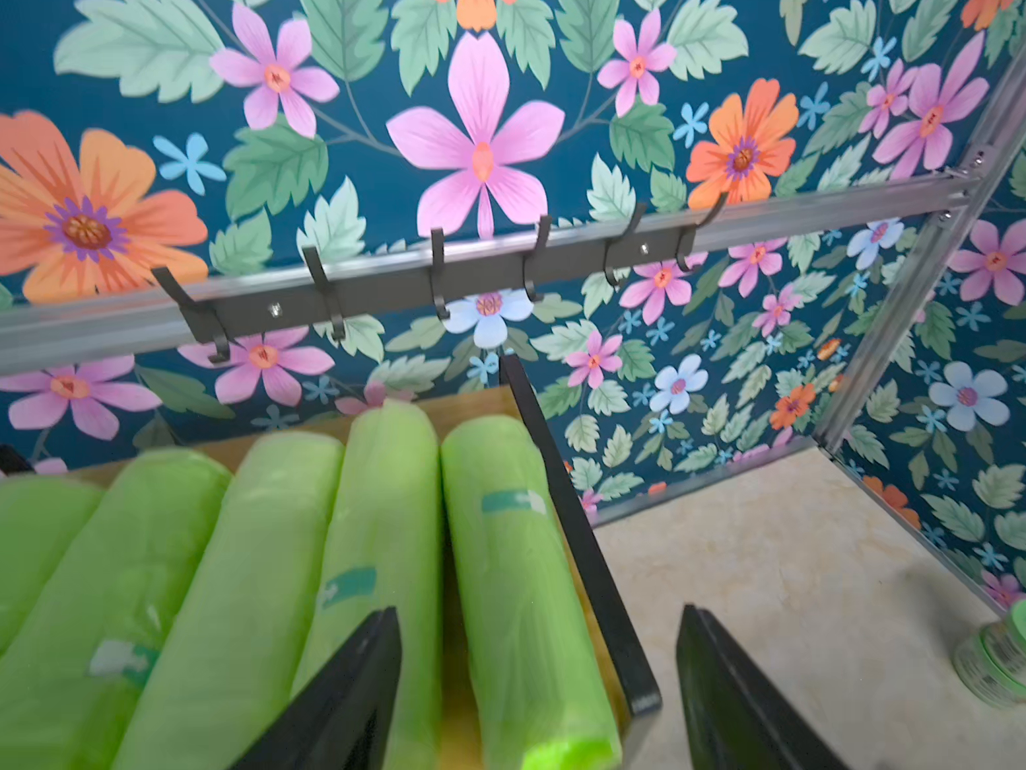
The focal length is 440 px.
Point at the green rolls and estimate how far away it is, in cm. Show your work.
Position in the image: (277, 564)
Opposite edges: (188, 591), (305, 639)
Apparent size = sqrt((305 - 188)**2 + (639 - 591)**2) = 126 px
Physical size ~ 4.5 cm
Distance from the camera = focal length * physical size / apparent size = 440 * 4.5 / 126 = 15.7 cm
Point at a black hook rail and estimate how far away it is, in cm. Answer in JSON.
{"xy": [413, 283], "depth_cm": 33.1}
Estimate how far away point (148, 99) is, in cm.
25.0
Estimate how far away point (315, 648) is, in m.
0.15
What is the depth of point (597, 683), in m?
0.14
